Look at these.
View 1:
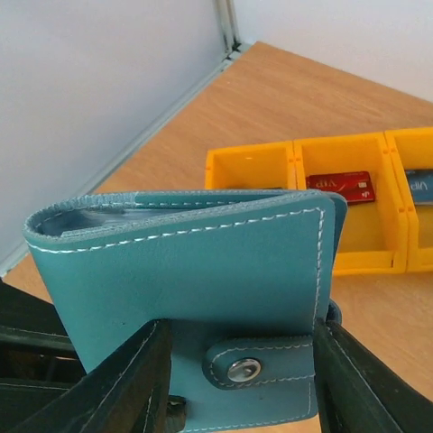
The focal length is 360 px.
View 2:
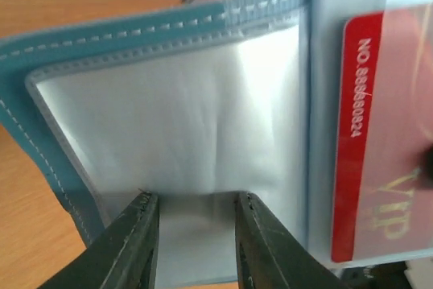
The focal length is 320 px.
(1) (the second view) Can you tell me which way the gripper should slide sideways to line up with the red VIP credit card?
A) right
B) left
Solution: A)
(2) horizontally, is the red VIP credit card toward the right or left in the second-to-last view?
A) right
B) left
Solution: A)
